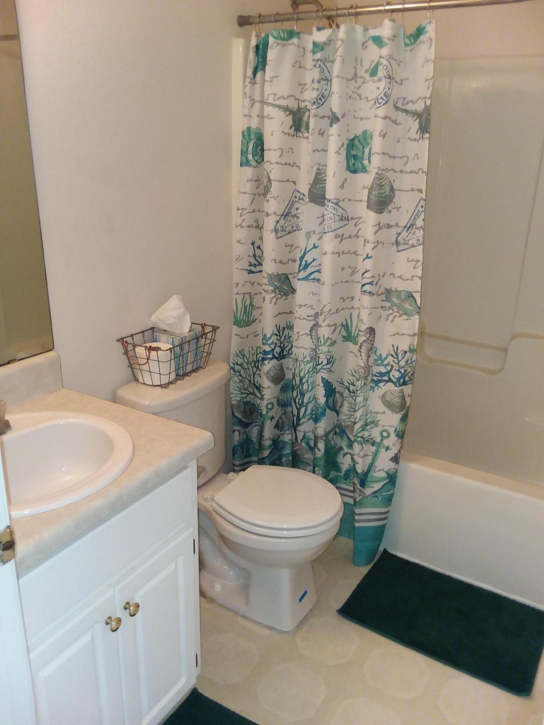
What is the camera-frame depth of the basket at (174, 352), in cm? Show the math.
Edges: (127, 360), (219, 327)
True span parallel to the image plane ≈ 32.6 cm
Apparent span = √((219 − 127)² + (360 − 327)²) = 98 px
Focal length ≈ 610 px
Depth = focal length × true span / apparent span = 610 × 32.6 / 98 = 202.9 cm
